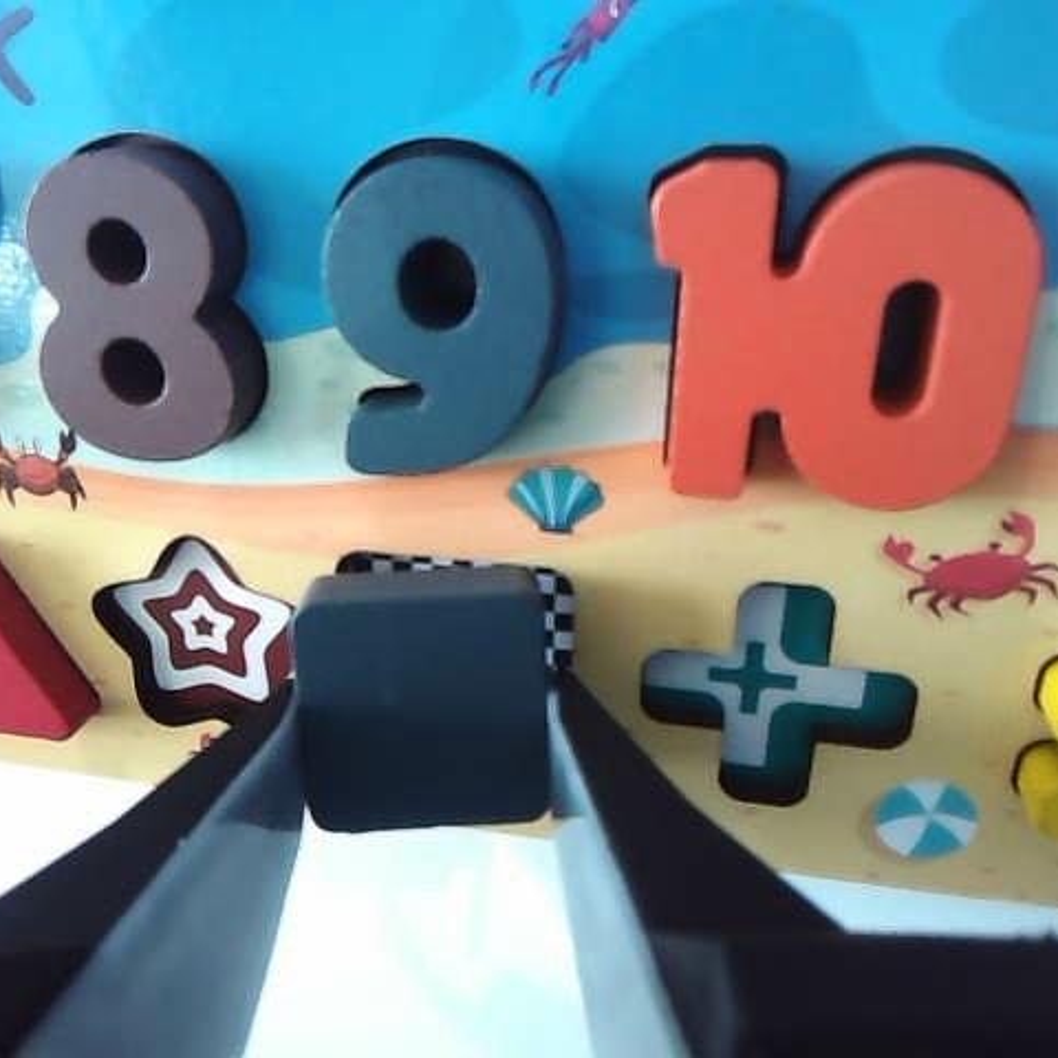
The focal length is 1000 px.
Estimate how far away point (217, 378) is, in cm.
12.3
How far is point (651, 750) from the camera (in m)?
0.142
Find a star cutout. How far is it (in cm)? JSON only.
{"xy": [212, 629], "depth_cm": 15.4}
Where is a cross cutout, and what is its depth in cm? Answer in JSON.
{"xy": [772, 686], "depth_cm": 13.9}
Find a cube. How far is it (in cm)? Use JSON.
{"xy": [424, 695], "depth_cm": 12.2}
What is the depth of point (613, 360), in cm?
12.0
